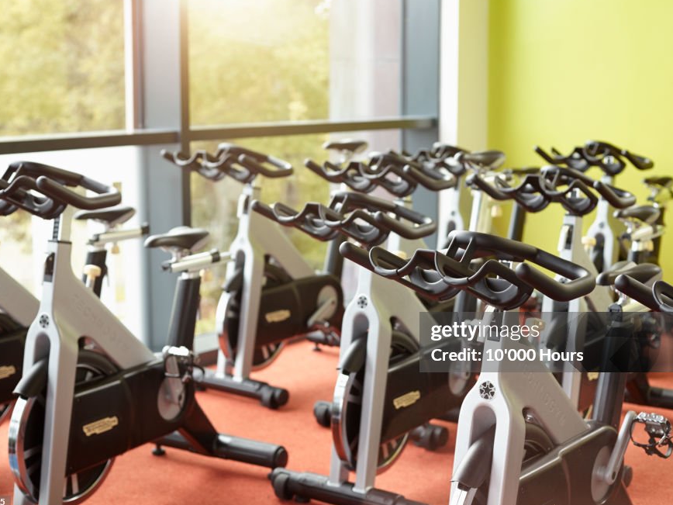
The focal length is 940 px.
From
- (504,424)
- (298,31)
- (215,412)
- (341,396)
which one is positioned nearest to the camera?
(504,424)

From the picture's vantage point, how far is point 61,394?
8.69 ft

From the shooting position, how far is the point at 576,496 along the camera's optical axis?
2.26 m

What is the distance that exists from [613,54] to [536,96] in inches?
20.3

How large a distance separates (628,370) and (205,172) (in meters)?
2.02

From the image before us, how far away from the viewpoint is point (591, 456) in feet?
7.57

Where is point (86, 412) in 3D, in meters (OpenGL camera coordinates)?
(-0.74, -0.47, -2.76)

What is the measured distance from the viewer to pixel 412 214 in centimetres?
300

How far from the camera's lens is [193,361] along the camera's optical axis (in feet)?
10.2

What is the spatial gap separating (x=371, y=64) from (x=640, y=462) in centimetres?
317

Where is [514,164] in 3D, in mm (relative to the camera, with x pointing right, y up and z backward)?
(1093, 538, -5748)

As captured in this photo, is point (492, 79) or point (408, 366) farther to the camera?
point (492, 79)

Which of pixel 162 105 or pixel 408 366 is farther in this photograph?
pixel 162 105

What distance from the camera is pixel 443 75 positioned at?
18.8 feet

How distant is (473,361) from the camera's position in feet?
11.0

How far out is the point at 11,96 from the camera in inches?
159

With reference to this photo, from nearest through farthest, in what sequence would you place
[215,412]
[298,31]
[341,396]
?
1. [341,396]
2. [215,412]
3. [298,31]

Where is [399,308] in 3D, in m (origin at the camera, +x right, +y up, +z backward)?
(0.21, -0.18, -3.05)

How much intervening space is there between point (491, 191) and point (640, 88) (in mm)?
2240

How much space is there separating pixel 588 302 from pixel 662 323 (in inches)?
26.1

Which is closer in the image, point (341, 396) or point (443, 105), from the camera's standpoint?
point (341, 396)

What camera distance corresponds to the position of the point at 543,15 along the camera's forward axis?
5.50 m

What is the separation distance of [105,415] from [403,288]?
1.02 metres
